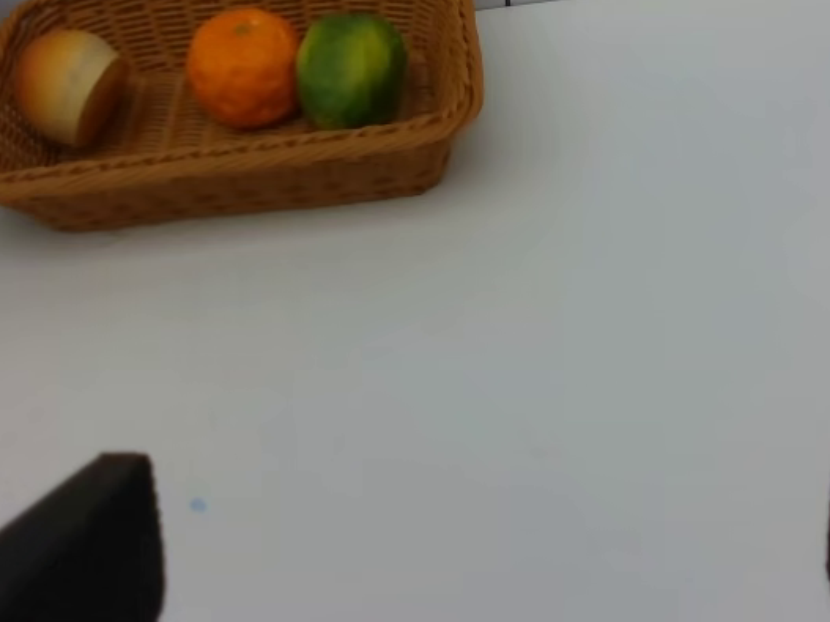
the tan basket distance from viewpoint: 50.1 centimetres
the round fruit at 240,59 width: 6.5 centimetres
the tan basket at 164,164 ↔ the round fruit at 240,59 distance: 9.8 centimetres
